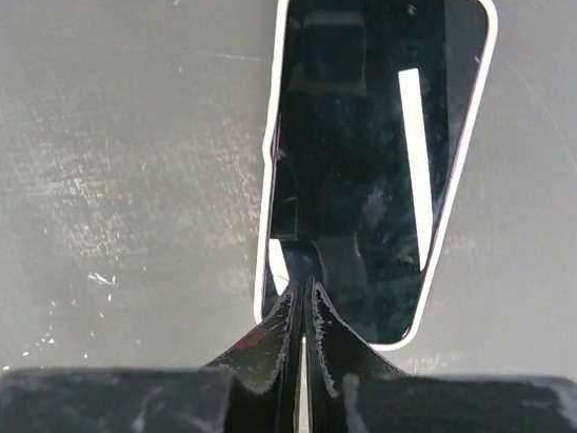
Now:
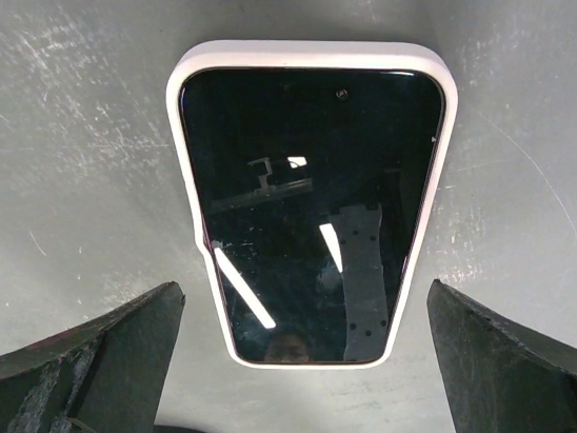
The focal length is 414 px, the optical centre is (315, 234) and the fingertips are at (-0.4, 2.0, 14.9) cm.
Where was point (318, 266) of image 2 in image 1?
[366, 192]
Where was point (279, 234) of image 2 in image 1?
[338, 149]
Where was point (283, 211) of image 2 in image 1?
[347, 121]
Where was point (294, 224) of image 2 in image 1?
[353, 138]
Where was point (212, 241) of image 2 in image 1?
[278, 150]
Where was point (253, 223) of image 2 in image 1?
[318, 133]
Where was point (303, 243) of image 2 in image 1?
[357, 161]
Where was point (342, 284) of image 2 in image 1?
[383, 220]
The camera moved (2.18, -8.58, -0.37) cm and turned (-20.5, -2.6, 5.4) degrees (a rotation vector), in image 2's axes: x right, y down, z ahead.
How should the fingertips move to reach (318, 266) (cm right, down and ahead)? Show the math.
Match in image 1: (366, 192)
Lens distortion: small
With the camera's turn undone = (366, 192) rotated by (20.5, 2.6, -5.4) degrees = (380, 22)
Parallax in y = 22 - 266 = -244 px
Pixels from centre = 22 - 234 = -212 px
Depth = (focal length * move down - pixels from centre * move ahead) / parallax = (414 * (-8.58) - (-212) * (-0.37)) / (-244) = (-3552.12 - 78.44) / (-244) = -3630.56 / (-244) = 14.9 cm
Right of the camera = (x - centre x) * depth / focal length = (318 - 315) * 14.9 / 414 = 0.1 cm
Down from the camera = (y - centre y) * depth / focal length = (266 - 234) * 14.9 / 414 = 1.2 cm
Offset = (right, down, depth) - fingertips = (0.1, 1.2, 14.9) - (-0.4, 2.0, 14.9) = (0.5, -0.8, 0.0) cm
Is that point where the fingertips would close? maybe
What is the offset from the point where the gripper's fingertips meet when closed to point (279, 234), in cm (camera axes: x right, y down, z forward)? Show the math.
Match in image 1: (338, 149)
Lens distortion: small
With the camera's turn undone = (338, 149) rotated by (20.5, 2.6, -5.4) degrees = (345, -29)
Parallax in y = -29 - 234 = -263 px
Pixels from centre = -29 - 234 = -263 px
Depth = (focal length * move down - pixels from centre * move ahead) / parallax = (414 * (-8.58) - (-263) * (-0.37)) / (-263) = (-3552.12 - 97.31) / (-263) = -3649.43 / (-263) = 13.9 cm
Right of the camera = (x - centre x) * depth / focal length = (279 - 315) * 13.9 / 414 = -1.2 cm
Down from the camera = (y - centre y) * depth / focal length = (234 - 234) * 13.9 / 414 = 0.0 cm
Offset = (right, down, depth) - fingertips = (-1.2, 0.0, 13.9) - (-0.4, 2.0, 14.9) = (-0.8, -2.0, -1.0) cm
Is that point where the fingertips would close? no
